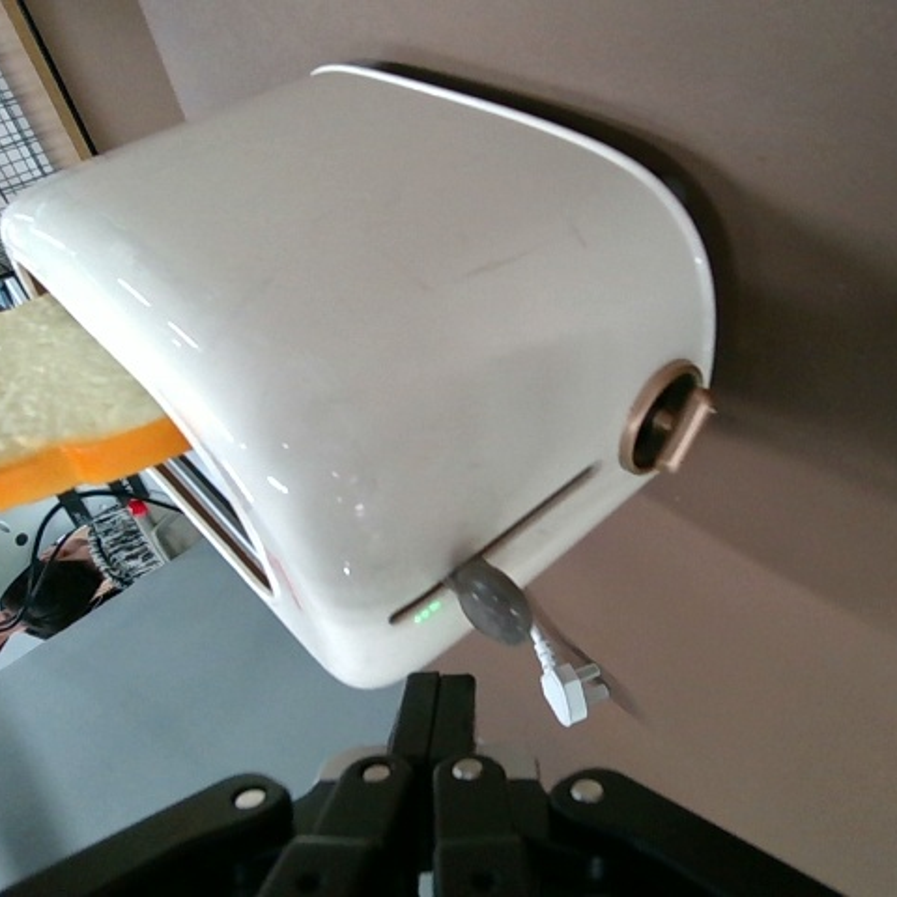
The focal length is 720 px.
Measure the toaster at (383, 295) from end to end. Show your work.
Actual span ≈ 20.1 cm
Opposite edges: (233, 108), (578, 538)
Span in the image = sqrt((578 - 233)^2 + (538 - 108)^2) = 551 px
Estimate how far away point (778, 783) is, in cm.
38.2
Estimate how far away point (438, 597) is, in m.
0.192
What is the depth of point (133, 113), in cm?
55.8
